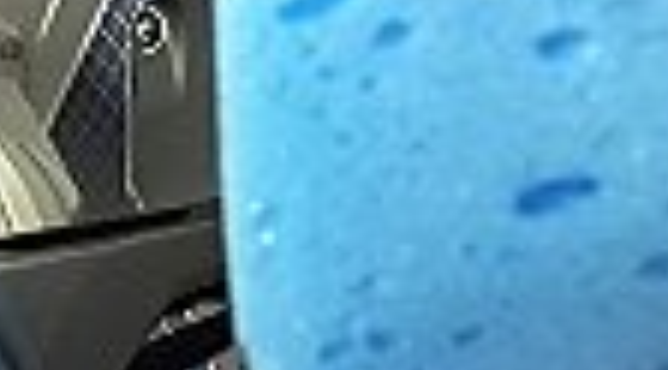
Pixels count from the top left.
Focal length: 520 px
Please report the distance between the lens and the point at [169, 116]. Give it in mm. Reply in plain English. Estimated at 633 mm.
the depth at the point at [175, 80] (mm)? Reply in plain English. That's 629 mm.
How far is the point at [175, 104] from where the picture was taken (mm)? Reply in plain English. 627 mm from the camera.
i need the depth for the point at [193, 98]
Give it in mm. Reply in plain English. It's roughly 614 mm from the lens.
